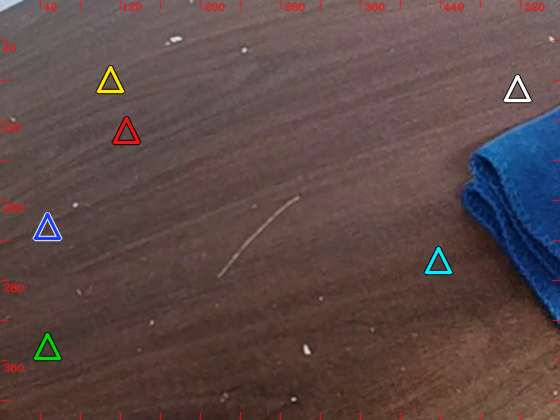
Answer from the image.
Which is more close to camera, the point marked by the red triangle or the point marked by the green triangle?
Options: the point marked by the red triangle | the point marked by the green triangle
the point marked by the green triangle
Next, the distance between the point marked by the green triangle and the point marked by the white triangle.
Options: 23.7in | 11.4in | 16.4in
11.4in
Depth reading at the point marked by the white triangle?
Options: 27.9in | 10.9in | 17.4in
10.9in
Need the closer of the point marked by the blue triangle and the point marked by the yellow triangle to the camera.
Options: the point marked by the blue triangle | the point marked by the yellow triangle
the point marked by the blue triangle
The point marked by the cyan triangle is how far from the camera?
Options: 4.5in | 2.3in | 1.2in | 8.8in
8.8in
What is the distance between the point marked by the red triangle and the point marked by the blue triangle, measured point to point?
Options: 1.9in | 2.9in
2.9in
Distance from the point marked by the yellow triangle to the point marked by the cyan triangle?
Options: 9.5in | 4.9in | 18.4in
9.5in
